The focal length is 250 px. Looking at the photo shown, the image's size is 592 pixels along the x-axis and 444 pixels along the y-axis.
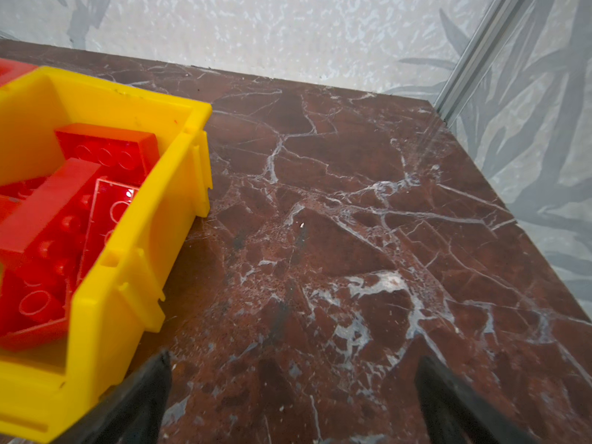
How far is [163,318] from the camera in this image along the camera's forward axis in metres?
0.152

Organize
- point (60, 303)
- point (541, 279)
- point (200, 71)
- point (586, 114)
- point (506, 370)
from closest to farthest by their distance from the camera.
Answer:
point (60, 303) < point (506, 370) < point (541, 279) < point (586, 114) < point (200, 71)

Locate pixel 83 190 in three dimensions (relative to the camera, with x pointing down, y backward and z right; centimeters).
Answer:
(-1.7, -14.1, -12.3)

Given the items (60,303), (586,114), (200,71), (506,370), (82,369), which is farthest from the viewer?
(200,71)

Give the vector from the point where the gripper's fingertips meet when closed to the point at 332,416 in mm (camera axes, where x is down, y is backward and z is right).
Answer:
(55, -51, 25)

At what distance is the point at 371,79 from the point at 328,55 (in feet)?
0.283

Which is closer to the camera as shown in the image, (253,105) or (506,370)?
(506,370)

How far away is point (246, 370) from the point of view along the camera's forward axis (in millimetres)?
151

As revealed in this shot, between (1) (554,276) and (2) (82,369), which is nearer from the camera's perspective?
(2) (82,369)

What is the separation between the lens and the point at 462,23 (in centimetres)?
38.5

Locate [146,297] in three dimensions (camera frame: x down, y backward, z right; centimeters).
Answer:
(3.5, -12.3, -7.5)

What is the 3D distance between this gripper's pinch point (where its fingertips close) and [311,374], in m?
0.074

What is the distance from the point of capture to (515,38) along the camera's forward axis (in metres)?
0.359

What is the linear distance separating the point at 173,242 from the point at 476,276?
252 millimetres

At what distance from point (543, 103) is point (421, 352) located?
34.7 cm

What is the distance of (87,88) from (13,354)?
0.521 ft

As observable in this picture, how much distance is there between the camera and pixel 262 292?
0.598ft

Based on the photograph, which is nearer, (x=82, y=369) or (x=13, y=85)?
(x=82, y=369)

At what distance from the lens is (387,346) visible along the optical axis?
0.175m

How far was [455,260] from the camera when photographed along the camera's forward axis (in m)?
0.233

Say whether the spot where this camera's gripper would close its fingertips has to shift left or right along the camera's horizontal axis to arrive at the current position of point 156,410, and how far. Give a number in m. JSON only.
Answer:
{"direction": "left", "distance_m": 0.044}

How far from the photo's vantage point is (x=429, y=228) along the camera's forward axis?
0.252 m

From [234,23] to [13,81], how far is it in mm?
300

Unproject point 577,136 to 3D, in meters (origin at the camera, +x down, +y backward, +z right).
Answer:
(-0.089, -0.287, 0.313)

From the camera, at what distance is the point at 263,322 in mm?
170

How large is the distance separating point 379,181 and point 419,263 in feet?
0.328

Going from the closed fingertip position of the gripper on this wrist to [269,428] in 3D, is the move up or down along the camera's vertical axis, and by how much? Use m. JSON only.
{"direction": "down", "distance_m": 0.055}
